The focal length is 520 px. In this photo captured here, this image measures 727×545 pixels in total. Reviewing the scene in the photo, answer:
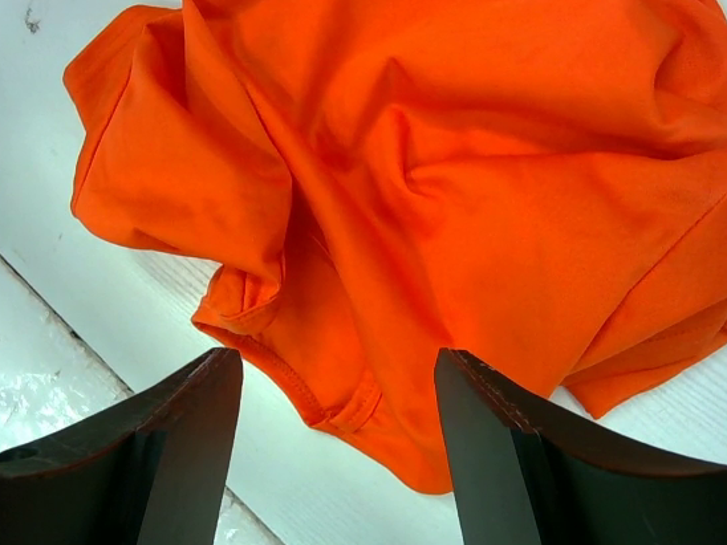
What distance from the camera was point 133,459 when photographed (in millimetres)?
75

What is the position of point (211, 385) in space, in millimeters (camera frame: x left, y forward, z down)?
(35, 119, 26)

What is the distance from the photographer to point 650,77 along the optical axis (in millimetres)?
217

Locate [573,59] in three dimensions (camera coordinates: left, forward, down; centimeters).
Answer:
(-8.9, 22.7, -9.0)

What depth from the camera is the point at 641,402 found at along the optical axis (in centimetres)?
26.7

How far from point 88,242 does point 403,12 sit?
24.0 cm

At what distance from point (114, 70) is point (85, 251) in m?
0.12

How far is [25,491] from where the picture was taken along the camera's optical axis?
49 millimetres

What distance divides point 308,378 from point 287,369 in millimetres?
14

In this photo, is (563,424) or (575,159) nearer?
(563,424)

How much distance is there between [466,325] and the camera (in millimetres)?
255

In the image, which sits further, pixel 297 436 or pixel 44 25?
pixel 44 25

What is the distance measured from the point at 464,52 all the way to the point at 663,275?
13.0 cm

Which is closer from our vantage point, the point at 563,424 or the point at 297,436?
the point at 563,424

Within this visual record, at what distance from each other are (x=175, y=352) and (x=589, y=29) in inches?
10.97

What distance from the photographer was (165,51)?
0.866 feet

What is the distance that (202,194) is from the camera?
239 mm

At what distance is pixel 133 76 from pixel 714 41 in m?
0.27

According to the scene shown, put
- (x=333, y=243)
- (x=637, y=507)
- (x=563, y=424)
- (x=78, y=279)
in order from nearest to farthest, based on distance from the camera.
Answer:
(x=637, y=507) < (x=563, y=424) < (x=333, y=243) < (x=78, y=279)

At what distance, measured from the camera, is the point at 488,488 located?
99 mm

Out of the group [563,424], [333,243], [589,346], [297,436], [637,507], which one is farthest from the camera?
[297,436]

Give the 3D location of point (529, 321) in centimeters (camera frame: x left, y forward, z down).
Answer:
(-7.2, 23.1, 2.2)

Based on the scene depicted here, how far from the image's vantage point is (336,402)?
0.29 m
